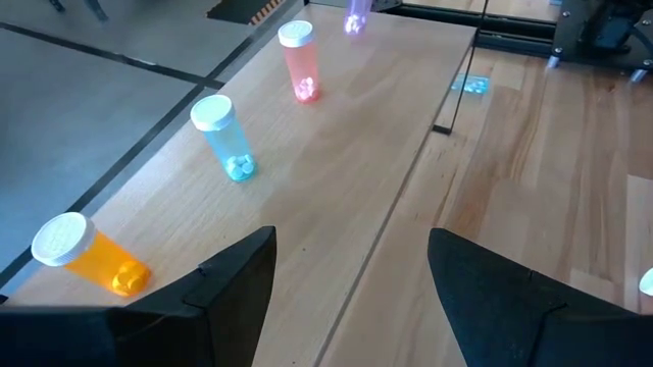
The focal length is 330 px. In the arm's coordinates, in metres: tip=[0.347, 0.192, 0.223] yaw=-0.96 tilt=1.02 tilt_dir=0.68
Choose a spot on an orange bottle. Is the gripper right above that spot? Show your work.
Orange bottle: at (71, 246)
Going straight down, the gripper lands at: (368, 320)
Offset right in the image ≈ -0.139 m
Offset up in the image ≈ 0.023 m
Image right, in the arm's axes = (cos(yaw), sin(yaw)) = (cos(-0.96), sin(-0.96)) = (0.574, -0.819)
Image up, in the arm's axes = (-sin(yaw), cos(yaw)) = (0.819, 0.574)
Move = offset right × image right + offset up × image up = -0.139 × (0.574, -0.819) + 0.023 × (0.819, 0.574) = (-0.061, 0.127) m
New position = tip + move = (0.347, 0.192) + (-0.061, 0.127) = (0.286, 0.319) m
Distance to move = √((-0.061)² + 0.127²) = 0.141 m
Lined up (within 0.02 m)? 0.141 ≥ 0.02, so no
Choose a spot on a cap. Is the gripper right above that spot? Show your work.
Cap: at (214, 111)
Going straight down, the gripper lands at: (368, 320)
Offset right in the image ≈ -0.083 m
Offset up in the image ≈ 0.108 m
Image right, in the arm's axes = (cos(yaw), sin(yaw)) = (cos(-0.96), sin(-0.96)) = (0.574, -0.819)
Image up, in the arm's axes = (-sin(yaw), cos(yaw)) = (0.819, 0.574)
Move = offset right × image right + offset up × image up = -0.083 × (0.574, -0.819) + 0.108 × (0.819, 0.574) = (0.041, 0.130) m
New position = tip + move = (0.347, 0.192) + (0.041, 0.130) = (0.388, 0.322) m
Distance to move = √(0.041² + 0.130²) = 0.136 m
Lined up (within 0.02 m)? 0.136 ≥ 0.02, so no
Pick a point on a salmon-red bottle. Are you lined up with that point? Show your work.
Salmon-red bottle: at (296, 31)
Going straight down, the gripper lands at: (368, 320)
Offset right in the image ≈ -0.037 m
Offset up in the image ≈ 0.191 m
Image right, in the arm's axes = (cos(yaw), sin(yaw)) = (cos(-0.96), sin(-0.96)) = (0.574, -0.819)
Image up, in the arm's axes = (-sin(yaw), cos(yaw)) = (0.819, 0.574)
Move = offset right × image right + offset up × image up = -0.037 × (0.574, -0.819) + 0.191 × (0.819, 0.574) = (0.135, 0.140) m
New position = tip + move = (0.347, 0.192) + (0.135, 0.140) = (0.482, 0.332) m
Distance to move = √(0.135² + 0.140²) = 0.194 m
Lined up (within 0.02 m)? 0.194 ≥ 0.02, so no
